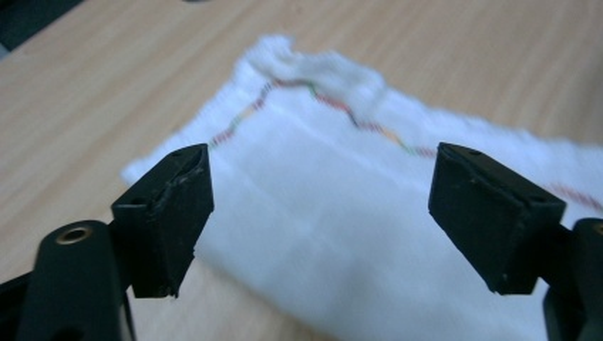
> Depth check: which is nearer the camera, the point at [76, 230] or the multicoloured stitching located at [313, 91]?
the point at [76, 230]
